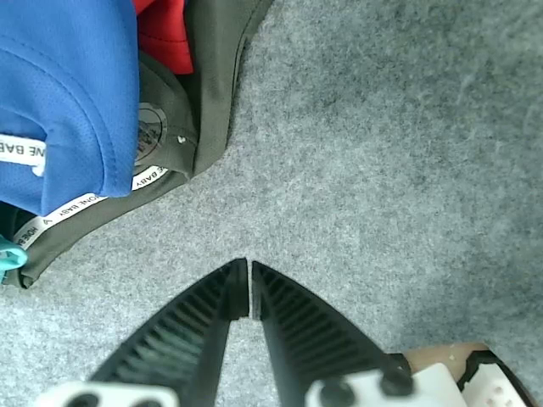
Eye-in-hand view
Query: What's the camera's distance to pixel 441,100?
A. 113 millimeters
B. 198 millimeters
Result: B
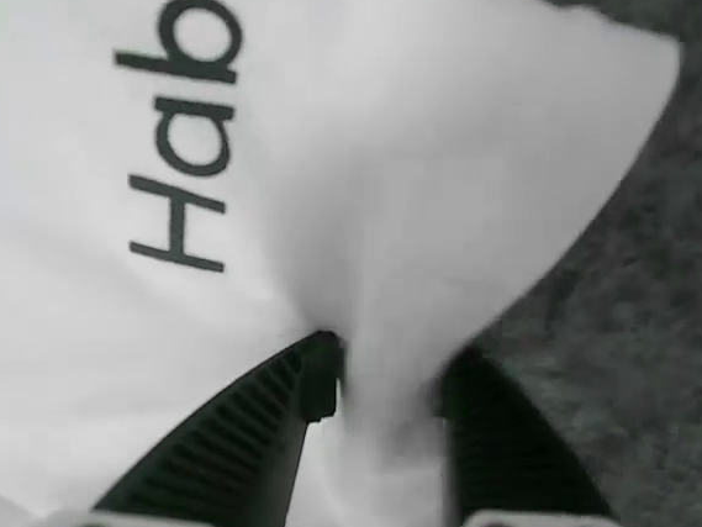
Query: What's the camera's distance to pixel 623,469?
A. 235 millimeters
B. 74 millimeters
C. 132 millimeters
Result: C
